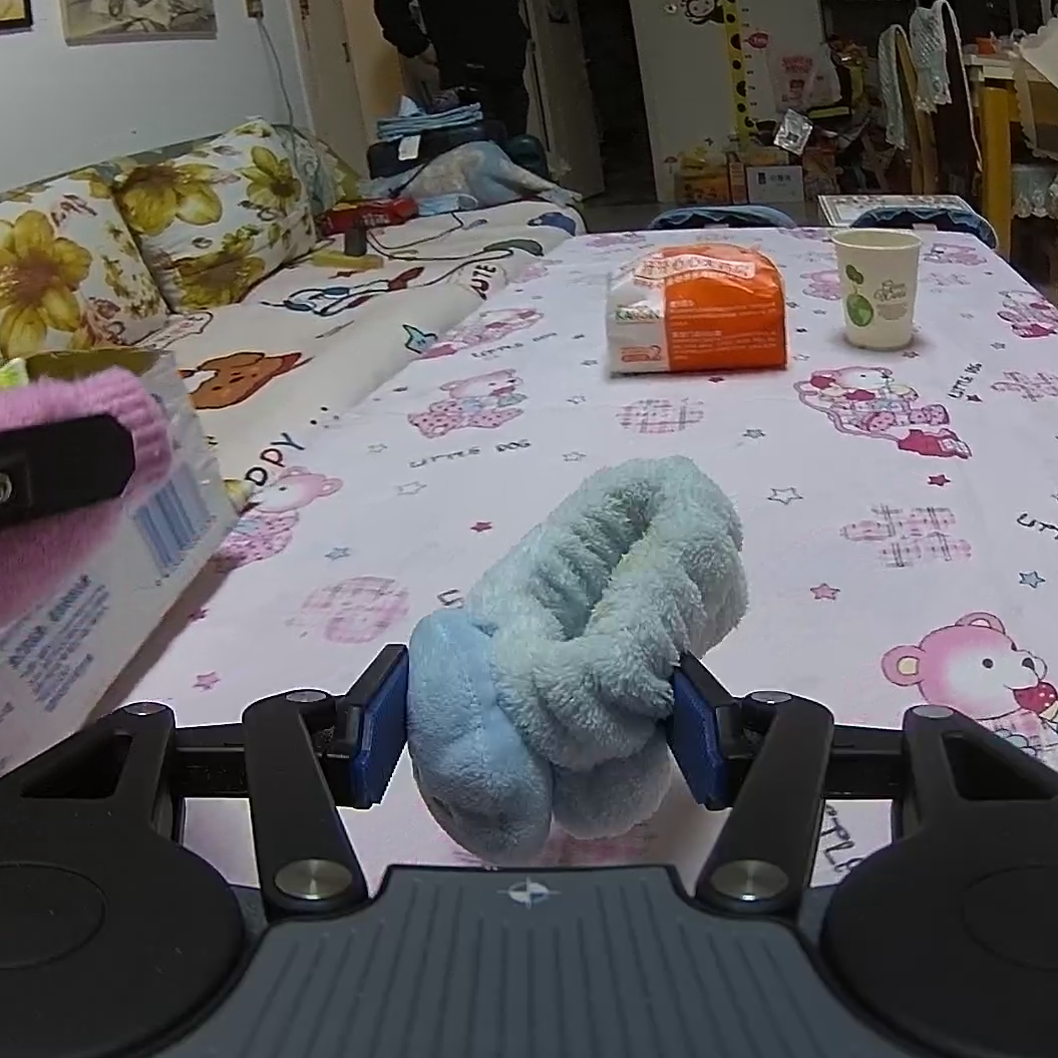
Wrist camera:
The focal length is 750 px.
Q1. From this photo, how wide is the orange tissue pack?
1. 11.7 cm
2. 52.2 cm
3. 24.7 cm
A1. 1. 11.7 cm

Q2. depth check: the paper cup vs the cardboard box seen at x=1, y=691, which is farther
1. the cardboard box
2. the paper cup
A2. 2. the paper cup

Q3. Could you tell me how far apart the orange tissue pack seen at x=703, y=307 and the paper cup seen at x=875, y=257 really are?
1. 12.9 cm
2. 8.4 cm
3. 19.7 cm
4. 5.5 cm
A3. 1. 12.9 cm

